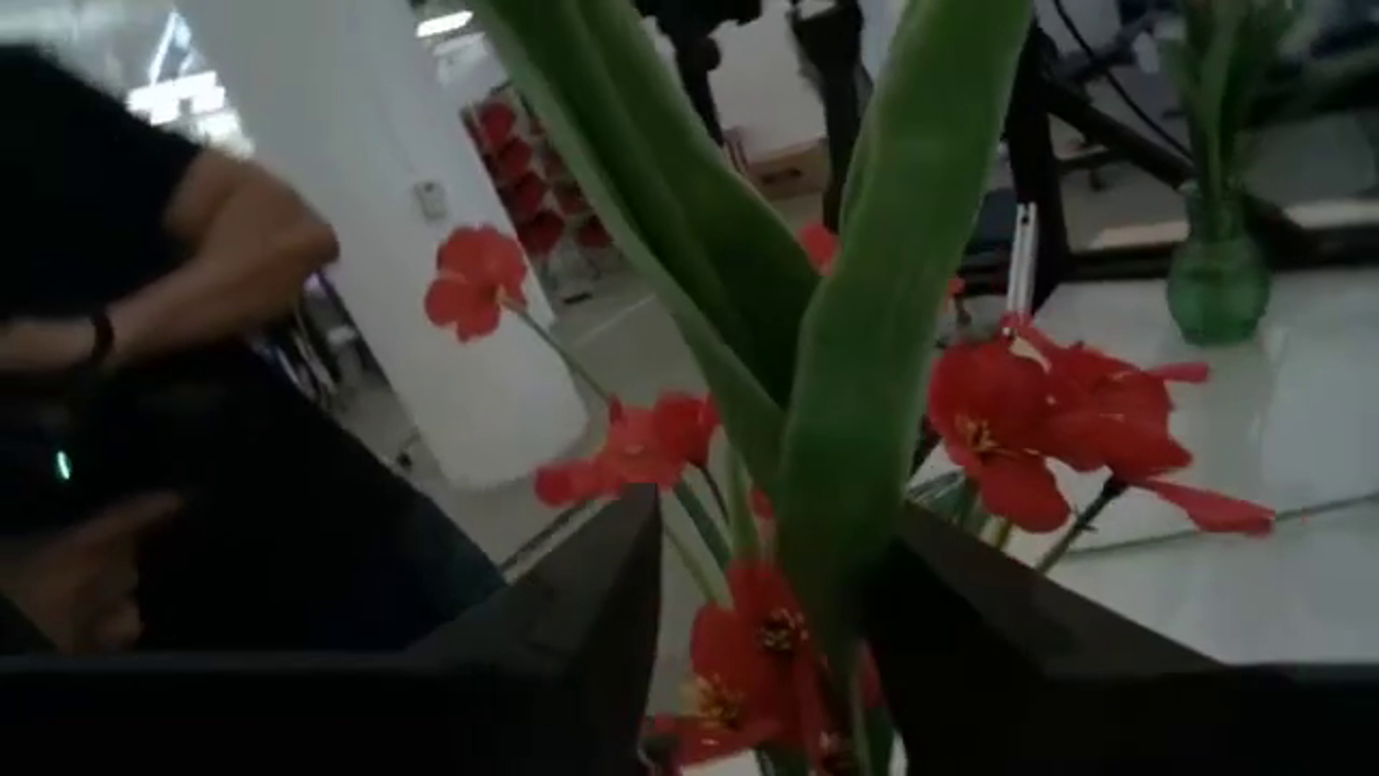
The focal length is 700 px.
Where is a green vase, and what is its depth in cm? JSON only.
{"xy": [1218, 270], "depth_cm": 56.8}
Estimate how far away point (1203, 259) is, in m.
0.571
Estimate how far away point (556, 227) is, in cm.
500.7
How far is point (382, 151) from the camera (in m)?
2.425
